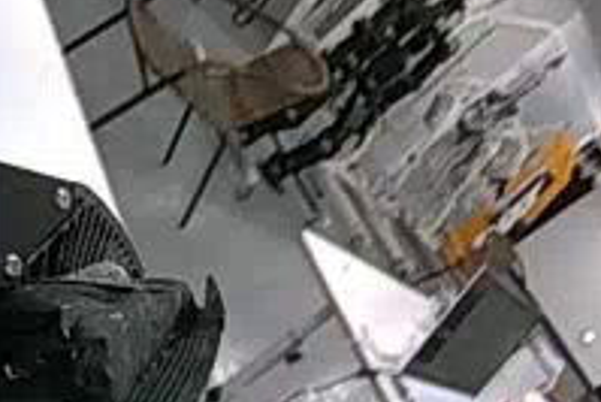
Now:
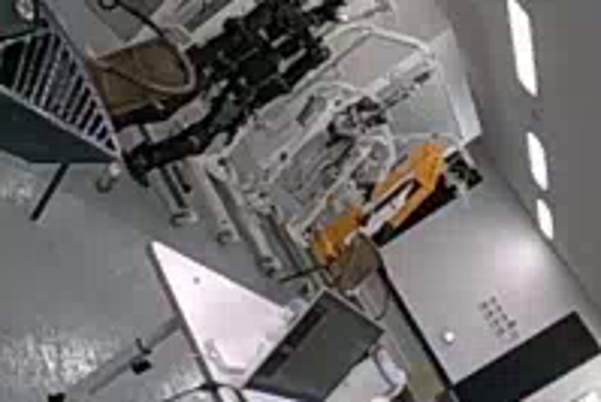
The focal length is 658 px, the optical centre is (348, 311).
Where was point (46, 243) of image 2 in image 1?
[193, 250]
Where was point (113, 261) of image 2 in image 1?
[254, 265]
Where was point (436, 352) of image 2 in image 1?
[574, 354]
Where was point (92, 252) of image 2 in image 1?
[234, 257]
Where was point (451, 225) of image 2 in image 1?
[588, 219]
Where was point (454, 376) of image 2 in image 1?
[595, 379]
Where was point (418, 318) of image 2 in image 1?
[554, 320]
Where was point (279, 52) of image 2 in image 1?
[407, 50]
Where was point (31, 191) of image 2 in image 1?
[178, 203]
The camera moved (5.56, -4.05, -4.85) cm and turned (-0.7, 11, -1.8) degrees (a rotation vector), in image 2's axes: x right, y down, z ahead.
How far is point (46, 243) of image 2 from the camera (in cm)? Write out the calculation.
Same point in image 1: (193, 250)
Lens distortion: small
With the camera's turn undone = (193, 250) rotated by (0.7, -11, 1.8) degrees = (54, 230)
Parallax in y = 230 - 243 = -13 px
Pixels from centre = 230 - 311 = -81 px
Depth = (focal length · move down - pixels from centre · move ahead) / parallax = (658 · (-4.05) - (-81) · (-4.85)) / (-13) = (-2664.9 - 392.85) / (-13) = -3057.75 / (-13) = 235.2 cm
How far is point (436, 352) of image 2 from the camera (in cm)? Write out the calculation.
Same point in image 1: (574, 354)
Lens distortion: small
With the camera's turn undone = (574, 354) rotated by (0.7, -11, 1.8) degrees = (439, 349)
Parallax in x = 439 - 436 = 3 px, too small to triangulate
Depth ≈ 839.5 cm
